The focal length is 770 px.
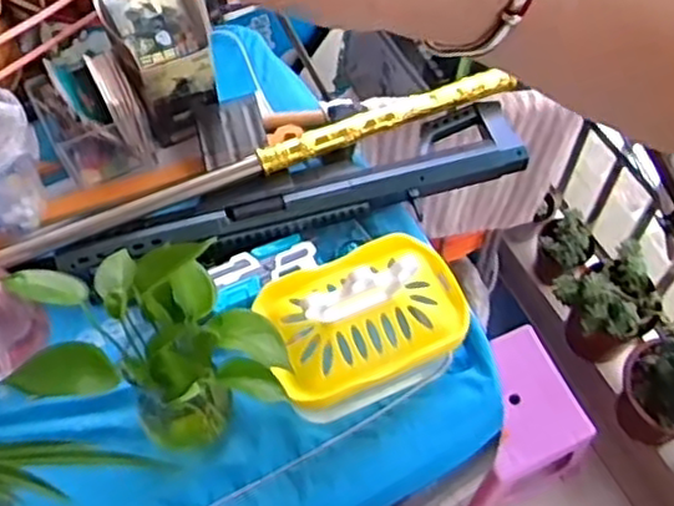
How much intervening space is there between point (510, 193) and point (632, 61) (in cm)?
81.3

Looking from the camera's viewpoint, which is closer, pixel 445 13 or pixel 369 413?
pixel 445 13

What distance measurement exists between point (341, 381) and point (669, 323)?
3.265ft

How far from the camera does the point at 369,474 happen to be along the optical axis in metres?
0.69

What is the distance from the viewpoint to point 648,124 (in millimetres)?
329

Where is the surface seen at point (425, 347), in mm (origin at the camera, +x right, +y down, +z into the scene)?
(77, 81, 663)

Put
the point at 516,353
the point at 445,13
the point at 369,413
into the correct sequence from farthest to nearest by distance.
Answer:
the point at 516,353 → the point at 369,413 → the point at 445,13

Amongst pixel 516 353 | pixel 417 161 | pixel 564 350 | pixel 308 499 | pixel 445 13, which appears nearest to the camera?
pixel 445 13

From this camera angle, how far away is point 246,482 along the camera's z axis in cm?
69.8

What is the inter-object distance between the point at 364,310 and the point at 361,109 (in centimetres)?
30.2

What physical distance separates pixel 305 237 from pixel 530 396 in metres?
0.82

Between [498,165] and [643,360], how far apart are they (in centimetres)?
70.9

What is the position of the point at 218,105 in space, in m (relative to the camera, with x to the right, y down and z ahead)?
(-0.134, -0.167, 0.879)

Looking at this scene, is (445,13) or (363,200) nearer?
(445,13)

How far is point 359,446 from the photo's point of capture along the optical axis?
69.9 centimetres

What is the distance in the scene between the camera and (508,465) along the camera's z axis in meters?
1.46

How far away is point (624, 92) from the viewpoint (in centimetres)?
31.1

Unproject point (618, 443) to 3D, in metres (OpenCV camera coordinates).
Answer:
(0.571, 0.385, 1.536)

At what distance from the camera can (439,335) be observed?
66.7 cm

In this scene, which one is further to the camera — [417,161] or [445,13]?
[417,161]

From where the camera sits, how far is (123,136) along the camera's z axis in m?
0.83

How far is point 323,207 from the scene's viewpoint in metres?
0.81

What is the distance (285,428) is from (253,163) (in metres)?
0.28
